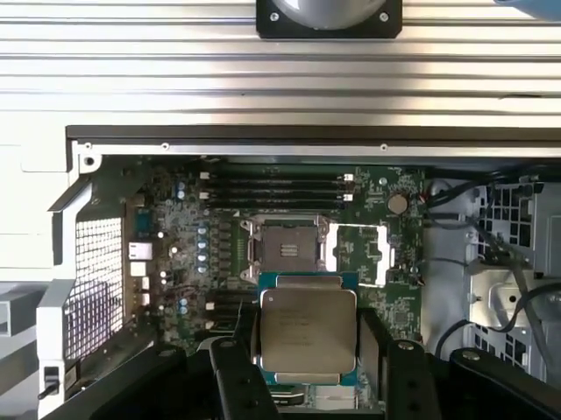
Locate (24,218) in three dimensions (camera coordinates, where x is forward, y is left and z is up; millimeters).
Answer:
(397, 298, -5)

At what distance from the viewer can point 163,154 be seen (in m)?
0.22

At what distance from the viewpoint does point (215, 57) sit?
20.3 centimetres

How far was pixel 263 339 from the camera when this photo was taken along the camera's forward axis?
15.7 centimetres

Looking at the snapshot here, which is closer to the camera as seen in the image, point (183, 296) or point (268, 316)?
point (268, 316)

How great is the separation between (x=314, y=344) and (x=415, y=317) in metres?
0.26

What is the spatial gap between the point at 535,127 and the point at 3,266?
0.53 meters

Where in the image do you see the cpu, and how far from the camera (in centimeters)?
[307,328], 15.6 centimeters

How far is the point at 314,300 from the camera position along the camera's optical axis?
0.16 meters

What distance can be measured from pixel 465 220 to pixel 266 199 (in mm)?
222

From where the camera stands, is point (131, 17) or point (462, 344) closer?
point (131, 17)

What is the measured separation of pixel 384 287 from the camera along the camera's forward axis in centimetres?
37.2

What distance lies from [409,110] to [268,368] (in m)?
0.16

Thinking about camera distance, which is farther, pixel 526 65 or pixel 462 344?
pixel 462 344

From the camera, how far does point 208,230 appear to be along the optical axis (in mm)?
369

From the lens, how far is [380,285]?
0.34 metres

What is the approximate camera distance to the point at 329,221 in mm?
362

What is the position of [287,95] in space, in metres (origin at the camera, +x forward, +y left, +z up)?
(0.204, -0.003, 0.070)
